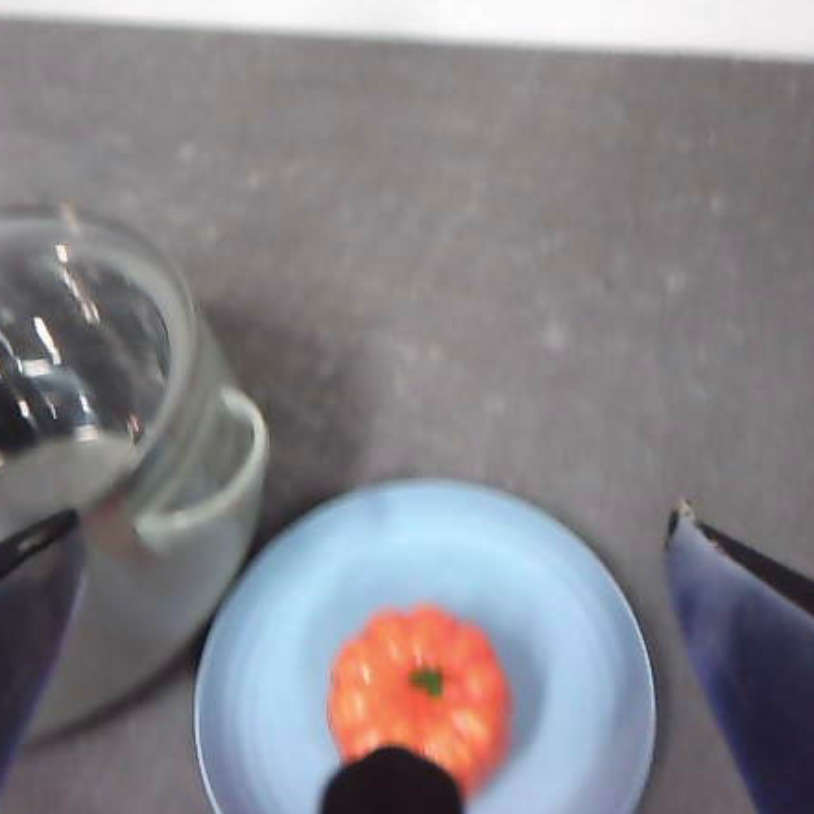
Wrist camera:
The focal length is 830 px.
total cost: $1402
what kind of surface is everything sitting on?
a grey, slightly speckled surface

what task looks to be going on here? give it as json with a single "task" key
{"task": "picking up or placing a small orange-red pumpkin on a light-blue plate"}

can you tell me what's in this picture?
a robot gripper is over a light-blue plate holding a small orange-red pumpkin-like item, with a clear glass container with a handle beside it on a grey surface.

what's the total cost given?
the total cost is $1402.

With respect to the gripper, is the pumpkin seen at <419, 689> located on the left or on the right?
The answer is right.

